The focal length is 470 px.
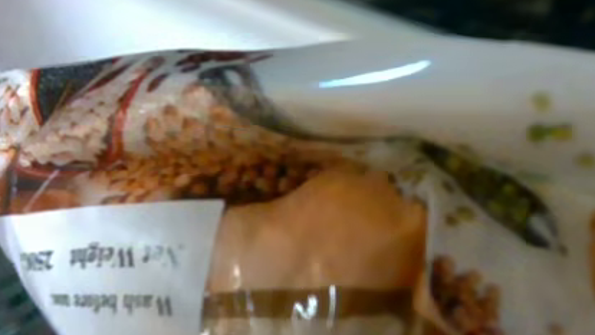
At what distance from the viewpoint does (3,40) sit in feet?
2.612

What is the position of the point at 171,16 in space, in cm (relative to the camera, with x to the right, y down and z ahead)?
(-12.5, -15.1, 49.4)

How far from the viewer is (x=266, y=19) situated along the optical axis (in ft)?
1.402

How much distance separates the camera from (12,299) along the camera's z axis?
15.33 inches

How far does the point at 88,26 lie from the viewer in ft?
1.989

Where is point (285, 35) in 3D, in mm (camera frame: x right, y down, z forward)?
(-10, -117, 425)

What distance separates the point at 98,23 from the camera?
588 millimetres

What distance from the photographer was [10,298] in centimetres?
38.8

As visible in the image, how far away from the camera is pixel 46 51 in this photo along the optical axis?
720 mm

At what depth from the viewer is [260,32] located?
1.413 feet

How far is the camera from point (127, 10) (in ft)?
1.760
